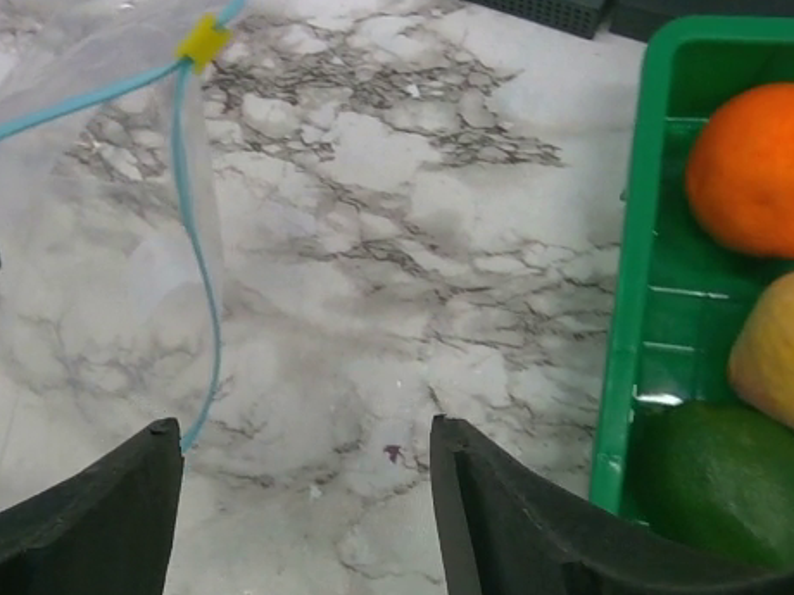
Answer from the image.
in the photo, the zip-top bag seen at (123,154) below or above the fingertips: above
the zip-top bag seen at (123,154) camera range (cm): 41
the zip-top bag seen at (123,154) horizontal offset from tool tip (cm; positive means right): -12
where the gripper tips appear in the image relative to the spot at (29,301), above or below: below
